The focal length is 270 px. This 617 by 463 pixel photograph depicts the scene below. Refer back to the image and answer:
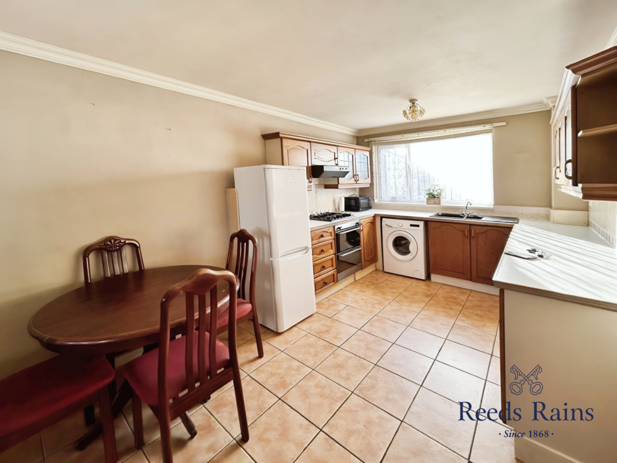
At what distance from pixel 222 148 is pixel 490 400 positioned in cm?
299

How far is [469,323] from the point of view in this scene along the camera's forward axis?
2.70 metres

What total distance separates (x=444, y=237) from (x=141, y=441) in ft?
11.9

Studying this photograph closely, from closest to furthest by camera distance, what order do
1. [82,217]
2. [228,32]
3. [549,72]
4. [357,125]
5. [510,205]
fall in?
1. [228,32]
2. [82,217]
3. [549,72]
4. [510,205]
5. [357,125]

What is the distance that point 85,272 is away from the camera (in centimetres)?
190

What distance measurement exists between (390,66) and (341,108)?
1186mm

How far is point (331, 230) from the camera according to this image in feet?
11.1

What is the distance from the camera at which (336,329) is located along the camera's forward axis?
2.70 meters

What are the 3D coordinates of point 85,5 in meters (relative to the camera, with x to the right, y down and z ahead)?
(-1.10, -1.11, 1.35)

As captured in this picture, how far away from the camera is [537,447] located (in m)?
1.35

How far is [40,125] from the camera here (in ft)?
5.75

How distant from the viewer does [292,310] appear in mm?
2732

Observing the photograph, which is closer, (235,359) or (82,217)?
(235,359)

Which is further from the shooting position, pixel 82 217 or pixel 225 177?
pixel 225 177

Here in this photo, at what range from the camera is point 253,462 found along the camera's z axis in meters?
1.43

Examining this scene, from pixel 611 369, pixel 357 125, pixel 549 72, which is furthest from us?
pixel 357 125

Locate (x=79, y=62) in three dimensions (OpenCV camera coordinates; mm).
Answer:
(-1564, -1149, 1866)

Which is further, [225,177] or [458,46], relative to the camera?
[225,177]

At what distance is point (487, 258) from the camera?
3283 millimetres

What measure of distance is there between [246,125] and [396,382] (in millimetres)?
2777

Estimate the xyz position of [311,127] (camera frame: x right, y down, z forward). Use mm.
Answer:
(47, -1480, 3895)

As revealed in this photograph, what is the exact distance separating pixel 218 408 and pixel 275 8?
2.38 metres

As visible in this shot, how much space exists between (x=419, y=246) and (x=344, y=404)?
2544mm
